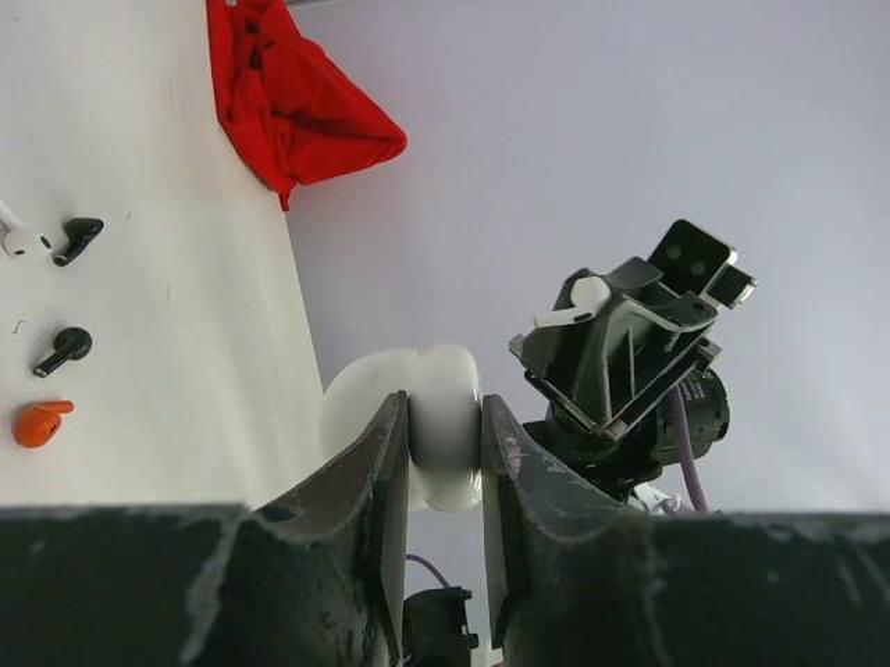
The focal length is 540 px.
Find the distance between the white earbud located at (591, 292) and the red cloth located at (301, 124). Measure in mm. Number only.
501
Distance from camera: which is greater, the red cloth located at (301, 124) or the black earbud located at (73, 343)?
red cloth
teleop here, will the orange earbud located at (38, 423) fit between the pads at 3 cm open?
yes
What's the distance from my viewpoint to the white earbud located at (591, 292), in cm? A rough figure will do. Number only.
23
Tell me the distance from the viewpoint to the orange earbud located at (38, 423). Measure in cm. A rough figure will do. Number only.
22
